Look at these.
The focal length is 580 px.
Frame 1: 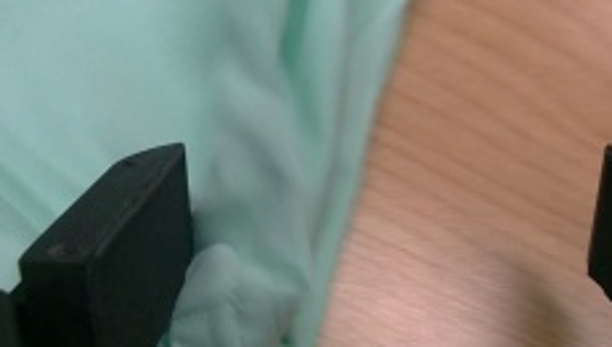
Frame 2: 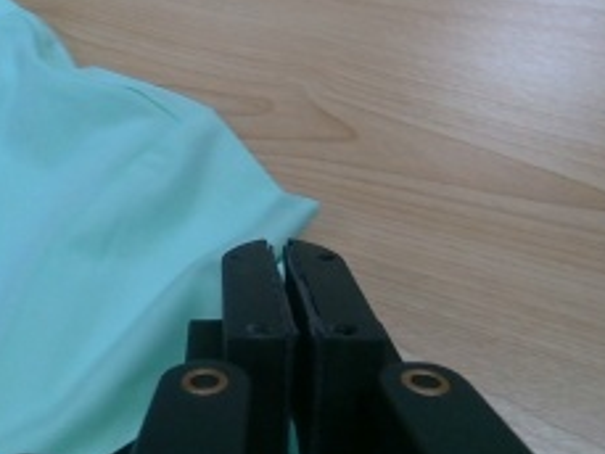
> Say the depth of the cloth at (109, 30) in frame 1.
roughly 0.12 meters
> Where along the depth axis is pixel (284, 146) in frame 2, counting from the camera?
roughly 0.16 meters
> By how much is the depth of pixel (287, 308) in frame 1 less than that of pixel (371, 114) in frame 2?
0.08 meters
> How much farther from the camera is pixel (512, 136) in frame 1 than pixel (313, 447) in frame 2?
0.05 meters
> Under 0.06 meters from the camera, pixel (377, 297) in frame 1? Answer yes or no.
no
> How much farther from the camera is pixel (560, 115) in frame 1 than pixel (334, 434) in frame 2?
0.06 meters
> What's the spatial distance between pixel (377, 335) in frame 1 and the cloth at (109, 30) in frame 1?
roughly 0.08 meters
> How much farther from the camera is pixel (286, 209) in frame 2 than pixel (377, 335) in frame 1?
0.04 meters
